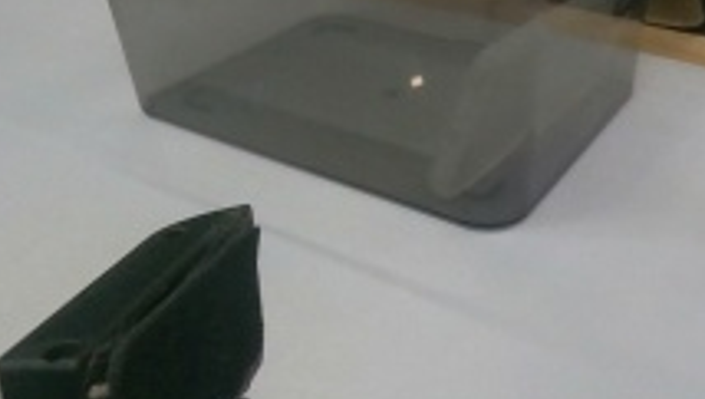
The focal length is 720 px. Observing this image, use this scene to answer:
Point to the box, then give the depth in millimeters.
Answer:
(380, 57), 274 millimeters

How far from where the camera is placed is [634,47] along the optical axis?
0.344 meters

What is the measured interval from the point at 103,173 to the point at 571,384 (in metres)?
0.235

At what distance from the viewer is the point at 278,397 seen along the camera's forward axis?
232mm

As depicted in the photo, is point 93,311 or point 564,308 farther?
point 564,308

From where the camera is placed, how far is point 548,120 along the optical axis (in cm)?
27.5

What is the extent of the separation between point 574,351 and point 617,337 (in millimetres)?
16

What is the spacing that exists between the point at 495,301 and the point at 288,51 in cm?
13.3

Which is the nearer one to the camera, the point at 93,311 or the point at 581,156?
the point at 93,311

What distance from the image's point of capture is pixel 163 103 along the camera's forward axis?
379 millimetres

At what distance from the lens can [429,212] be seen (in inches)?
11.88

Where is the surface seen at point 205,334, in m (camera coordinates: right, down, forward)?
(-0.015, 0.014, 0.081)

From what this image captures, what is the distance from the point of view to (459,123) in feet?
0.877

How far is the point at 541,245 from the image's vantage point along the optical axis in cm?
27.7

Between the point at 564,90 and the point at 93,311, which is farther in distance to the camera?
the point at 564,90

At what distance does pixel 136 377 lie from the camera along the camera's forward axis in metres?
0.069

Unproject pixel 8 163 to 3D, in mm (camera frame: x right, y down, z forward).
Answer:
(-157, -17, 367)

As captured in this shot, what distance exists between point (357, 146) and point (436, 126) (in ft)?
0.144
